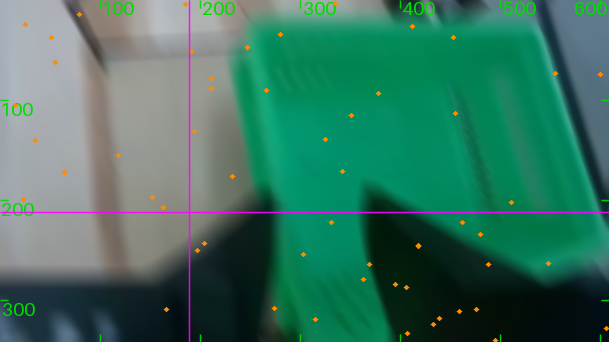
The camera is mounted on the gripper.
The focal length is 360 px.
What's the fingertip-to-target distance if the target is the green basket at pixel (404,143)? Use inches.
4.7
